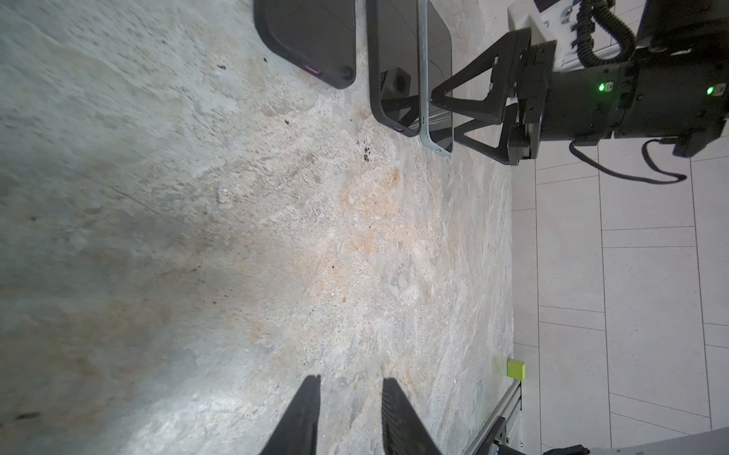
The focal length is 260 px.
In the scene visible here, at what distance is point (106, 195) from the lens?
9.4cm

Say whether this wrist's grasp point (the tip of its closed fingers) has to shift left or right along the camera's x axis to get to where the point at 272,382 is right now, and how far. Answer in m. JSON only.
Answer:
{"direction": "left", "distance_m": 0.043}

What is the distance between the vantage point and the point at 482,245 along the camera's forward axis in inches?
17.71

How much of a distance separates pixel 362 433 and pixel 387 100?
0.255 metres

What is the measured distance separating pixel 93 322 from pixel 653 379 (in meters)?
0.860

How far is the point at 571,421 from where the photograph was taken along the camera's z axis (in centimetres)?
59.1

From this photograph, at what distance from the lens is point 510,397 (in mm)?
562

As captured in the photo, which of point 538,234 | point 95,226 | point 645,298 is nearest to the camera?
point 95,226

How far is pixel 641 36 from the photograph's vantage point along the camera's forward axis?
205mm

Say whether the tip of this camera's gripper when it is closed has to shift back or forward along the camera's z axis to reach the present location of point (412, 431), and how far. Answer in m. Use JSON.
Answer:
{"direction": "back", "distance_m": 0.029}

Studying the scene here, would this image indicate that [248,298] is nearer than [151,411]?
No

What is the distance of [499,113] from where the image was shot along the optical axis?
0.728 feet

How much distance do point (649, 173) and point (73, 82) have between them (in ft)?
2.872

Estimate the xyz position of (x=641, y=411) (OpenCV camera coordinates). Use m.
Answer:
(0.602, 0.325, 0.524)

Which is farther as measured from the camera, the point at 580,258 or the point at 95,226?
the point at 580,258

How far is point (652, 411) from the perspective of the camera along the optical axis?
0.515 meters

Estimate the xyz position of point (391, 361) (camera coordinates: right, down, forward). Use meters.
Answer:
(0.036, 0.099, 0.228)

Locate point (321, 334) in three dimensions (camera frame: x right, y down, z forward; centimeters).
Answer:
(-2.0, 5.7, 16.8)

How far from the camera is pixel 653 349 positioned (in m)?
0.521

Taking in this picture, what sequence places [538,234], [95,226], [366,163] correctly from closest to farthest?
[95,226]
[366,163]
[538,234]

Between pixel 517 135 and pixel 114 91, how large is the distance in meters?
0.317

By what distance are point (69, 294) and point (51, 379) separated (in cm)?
2.6

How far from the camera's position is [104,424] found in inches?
3.59

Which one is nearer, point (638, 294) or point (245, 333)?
point (245, 333)

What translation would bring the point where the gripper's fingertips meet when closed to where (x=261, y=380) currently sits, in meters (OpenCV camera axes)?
(-0.048, 0.018, 0.042)

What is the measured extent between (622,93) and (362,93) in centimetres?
21.3

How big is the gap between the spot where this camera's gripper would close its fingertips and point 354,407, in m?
0.115
